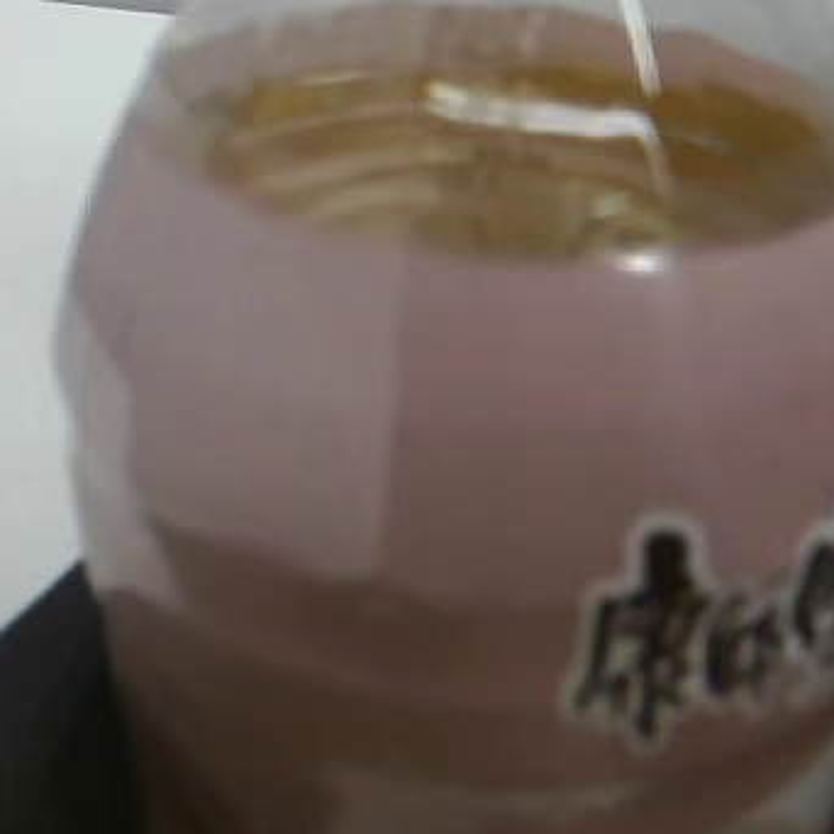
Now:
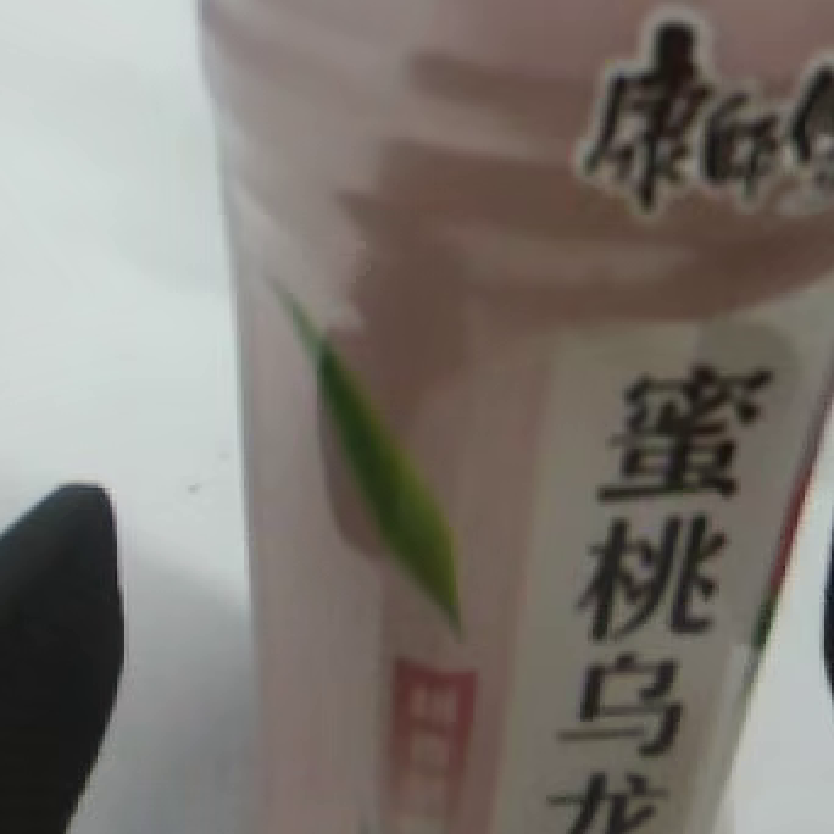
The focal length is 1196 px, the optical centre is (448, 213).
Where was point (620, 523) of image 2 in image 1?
out of view
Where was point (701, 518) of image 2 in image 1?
out of view
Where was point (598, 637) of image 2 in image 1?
out of view
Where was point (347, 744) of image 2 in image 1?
out of view
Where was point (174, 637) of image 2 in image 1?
out of view
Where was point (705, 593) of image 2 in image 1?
out of view
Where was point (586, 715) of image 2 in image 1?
out of view
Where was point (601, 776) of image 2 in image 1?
out of view
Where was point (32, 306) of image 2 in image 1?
out of view
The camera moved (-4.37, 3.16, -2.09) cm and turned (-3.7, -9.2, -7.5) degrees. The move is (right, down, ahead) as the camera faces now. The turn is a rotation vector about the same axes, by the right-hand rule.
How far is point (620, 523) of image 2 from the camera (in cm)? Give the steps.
Match in image 1: out of view, so can't triangulate
Depth by eye ≈ 9.4 cm
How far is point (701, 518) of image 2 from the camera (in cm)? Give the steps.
Match in image 1: out of view, so can't triangulate
Depth by eye ≈ 9.5 cm
